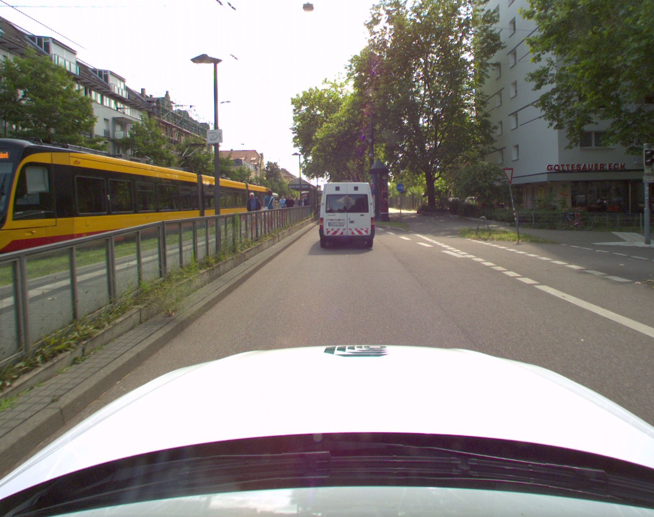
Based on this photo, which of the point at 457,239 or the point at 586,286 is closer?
the point at 586,286

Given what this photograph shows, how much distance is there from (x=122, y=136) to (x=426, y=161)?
37.4 metres

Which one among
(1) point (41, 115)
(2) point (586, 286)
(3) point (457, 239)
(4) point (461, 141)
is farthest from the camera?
(4) point (461, 141)

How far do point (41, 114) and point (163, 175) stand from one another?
17975 millimetres

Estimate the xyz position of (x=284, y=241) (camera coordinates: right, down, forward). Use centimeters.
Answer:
(-166, -70, 1510)

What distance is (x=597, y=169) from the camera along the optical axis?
23.4 metres

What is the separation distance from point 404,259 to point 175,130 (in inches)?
2490

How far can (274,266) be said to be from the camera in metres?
9.95

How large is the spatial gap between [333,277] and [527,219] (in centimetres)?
1639

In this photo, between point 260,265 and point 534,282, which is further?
point 260,265

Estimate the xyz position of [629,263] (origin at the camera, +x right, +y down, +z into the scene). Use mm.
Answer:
(7409, 141, 9005)

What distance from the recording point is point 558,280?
24.1ft

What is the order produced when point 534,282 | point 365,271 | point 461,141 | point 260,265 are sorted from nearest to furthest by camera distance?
1. point 534,282
2. point 365,271
3. point 260,265
4. point 461,141

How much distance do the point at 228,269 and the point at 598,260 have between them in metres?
9.20

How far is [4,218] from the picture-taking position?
10434 millimetres

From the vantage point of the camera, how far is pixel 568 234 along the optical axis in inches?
631

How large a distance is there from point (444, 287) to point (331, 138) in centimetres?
3211

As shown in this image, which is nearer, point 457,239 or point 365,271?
point 365,271

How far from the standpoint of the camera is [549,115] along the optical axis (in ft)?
70.3

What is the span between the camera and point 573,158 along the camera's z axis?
25.1 m

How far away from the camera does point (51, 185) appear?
11.6 m

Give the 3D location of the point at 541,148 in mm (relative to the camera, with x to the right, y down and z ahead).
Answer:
(16496, -8238, 27420)

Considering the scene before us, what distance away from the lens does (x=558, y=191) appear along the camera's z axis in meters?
25.7
